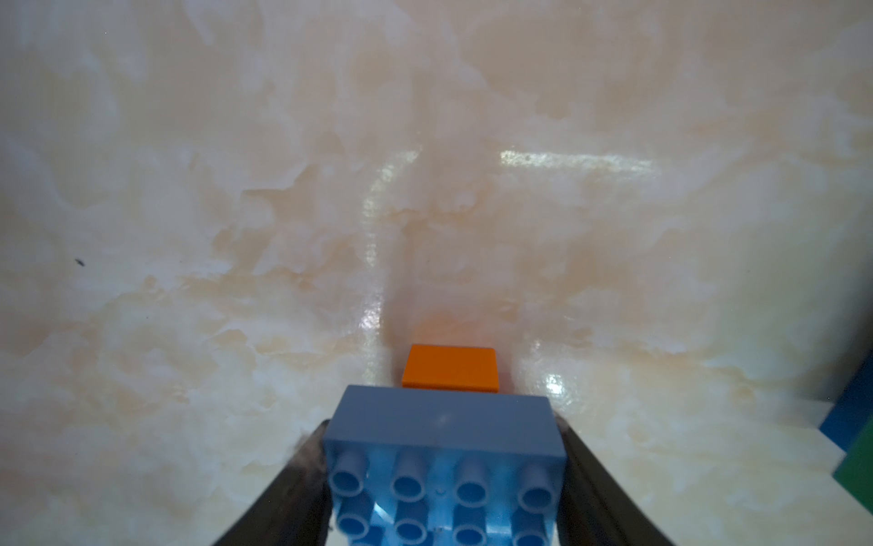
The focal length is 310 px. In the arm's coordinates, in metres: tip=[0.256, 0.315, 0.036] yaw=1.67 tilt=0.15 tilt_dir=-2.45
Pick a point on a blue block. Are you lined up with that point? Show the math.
Blue block: pixel (447, 463)
Going straight down, the gripper lands at: (436, 443)
Offset right in the picture ≈ 0.004 m
Offset up in the picture ≈ 0.014 m, ignoring height (the point only appears below the landing spot because of the viewpoint)
Picture right, in the arm's axes = (cos(yaw), sin(yaw)) = (cos(1.67), sin(1.67)) = (-0.099, 0.995)
Picture up, in the arm's axes = (-sin(yaw), cos(yaw)) = (-0.995, -0.099)
Move = offset right * picture right + offset up * picture up = 0.004 * (-0.099, 0.995) + 0.014 * (-0.995, -0.099) = (-0.014, 0.003) m
Goal = tip + move = (0.256, 0.315) + (-0.014, 0.003) = (0.242, 0.318) m
Length of the move = sqrt((-0.014)^2 + 0.003^2) = 0.014 m
Lined up (within 0.02 m)? 0.014 < 0.02, so yes
